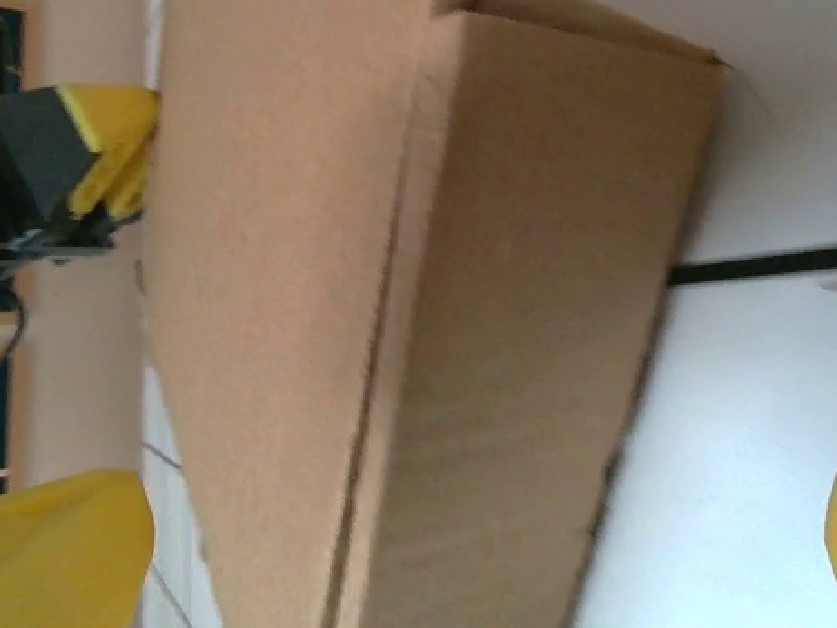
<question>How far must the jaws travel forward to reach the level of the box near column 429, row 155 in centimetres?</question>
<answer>2.5 cm</answer>
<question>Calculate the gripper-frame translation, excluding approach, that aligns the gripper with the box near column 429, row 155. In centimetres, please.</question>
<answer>0.8 cm left, 3.9 cm up</answer>
